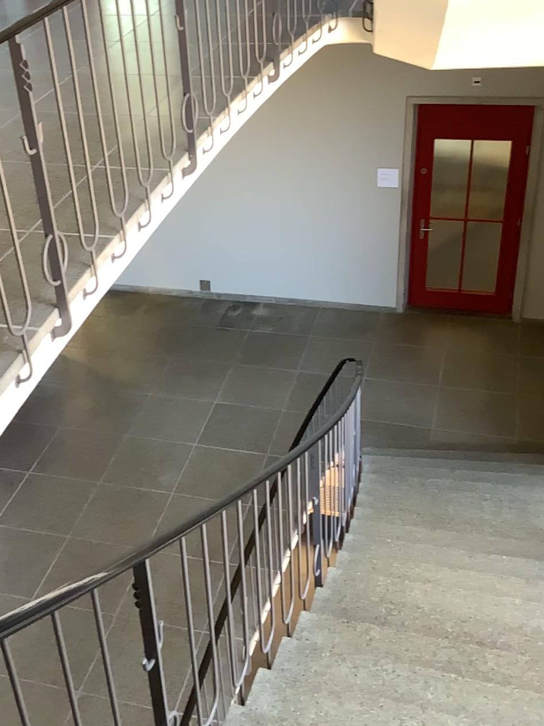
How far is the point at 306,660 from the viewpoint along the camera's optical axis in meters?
3.60

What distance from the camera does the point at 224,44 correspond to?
4541 millimetres

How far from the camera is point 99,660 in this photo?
2101 mm

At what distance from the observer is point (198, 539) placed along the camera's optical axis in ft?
8.68

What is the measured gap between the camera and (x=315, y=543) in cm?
422

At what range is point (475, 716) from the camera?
10.9 feet

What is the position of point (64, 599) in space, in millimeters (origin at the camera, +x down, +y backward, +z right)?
(488, -1911, -430)

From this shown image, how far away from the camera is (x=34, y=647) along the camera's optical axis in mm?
1817

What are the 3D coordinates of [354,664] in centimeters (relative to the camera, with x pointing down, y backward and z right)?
(116, -364, 31)

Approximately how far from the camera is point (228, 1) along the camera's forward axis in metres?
4.53

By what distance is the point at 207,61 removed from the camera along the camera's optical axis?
4.44 meters

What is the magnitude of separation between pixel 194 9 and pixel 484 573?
3123mm

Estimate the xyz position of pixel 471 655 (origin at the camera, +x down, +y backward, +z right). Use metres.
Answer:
(1.18, -3.83, 0.80)
